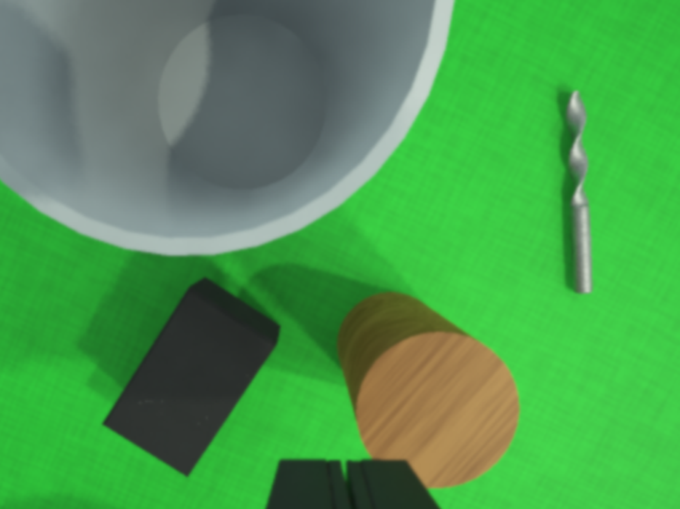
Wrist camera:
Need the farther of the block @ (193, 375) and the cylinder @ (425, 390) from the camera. the block
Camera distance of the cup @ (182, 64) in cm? 19.9 cm
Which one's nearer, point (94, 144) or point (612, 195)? point (94, 144)
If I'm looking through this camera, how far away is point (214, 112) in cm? 20.0 cm
